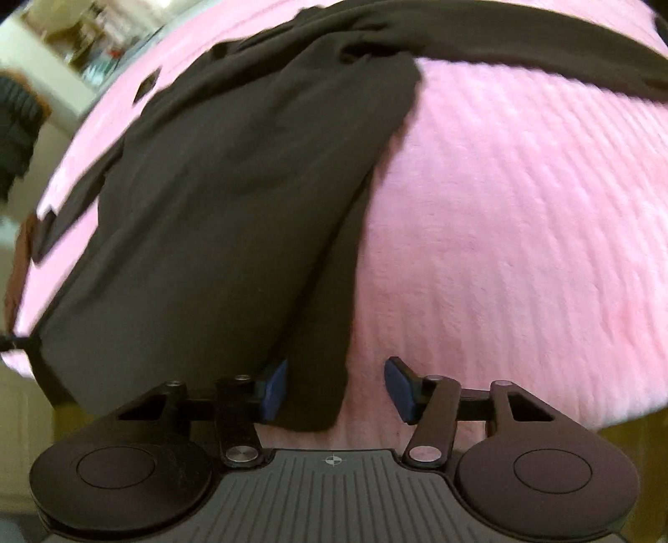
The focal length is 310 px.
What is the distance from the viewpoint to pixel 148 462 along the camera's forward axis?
0.152ft

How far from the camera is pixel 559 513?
3.7 centimetres

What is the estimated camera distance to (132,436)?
0.053m

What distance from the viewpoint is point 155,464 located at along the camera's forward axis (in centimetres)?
4.6

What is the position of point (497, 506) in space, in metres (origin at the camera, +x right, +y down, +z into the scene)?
(0.031, 0.043, 0.044)

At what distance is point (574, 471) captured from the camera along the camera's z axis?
46mm

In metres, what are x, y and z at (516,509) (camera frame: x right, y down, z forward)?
(0.035, 0.044, 0.043)

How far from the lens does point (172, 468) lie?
46mm

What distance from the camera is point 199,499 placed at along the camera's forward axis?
40 millimetres

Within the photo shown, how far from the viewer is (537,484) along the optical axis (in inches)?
1.83

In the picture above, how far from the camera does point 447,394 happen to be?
82 mm
